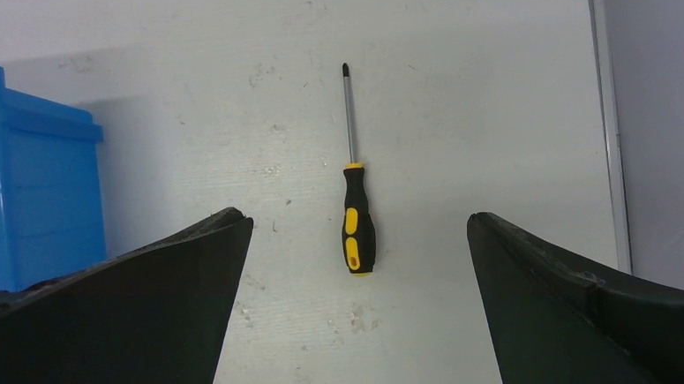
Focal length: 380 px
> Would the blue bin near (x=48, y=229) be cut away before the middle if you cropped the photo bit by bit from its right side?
no
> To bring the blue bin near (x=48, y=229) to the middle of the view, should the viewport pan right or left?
left
